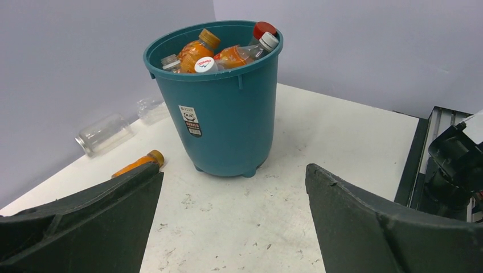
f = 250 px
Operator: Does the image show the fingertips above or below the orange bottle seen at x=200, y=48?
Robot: below
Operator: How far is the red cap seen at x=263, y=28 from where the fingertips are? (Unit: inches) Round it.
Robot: 14
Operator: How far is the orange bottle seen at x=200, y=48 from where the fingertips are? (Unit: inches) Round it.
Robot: 15
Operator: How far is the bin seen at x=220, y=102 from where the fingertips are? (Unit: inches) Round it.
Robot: 10
